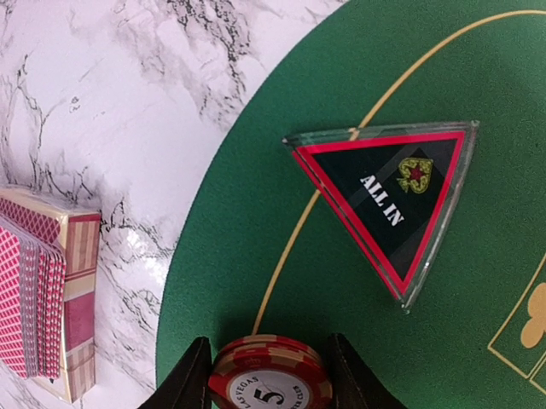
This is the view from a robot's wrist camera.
Operator: Point 254,230 or point 284,348, farther from camera?
Robot: That would be point 254,230.
Operator: Could you estimate how far point 335,42 is from the camera?
Robot: Looks like 9.5 cm.
Operator: Guess how far point 300,194 is from the lens.
Robot: It's 9.7 cm away.
Operator: Camera-to-point 29,168 range?
Robot: It's about 11.4 cm away.
Operator: How far apart, point to point, are point 254,230 and point 335,42?
Robot: That's roughly 7.4 cm.
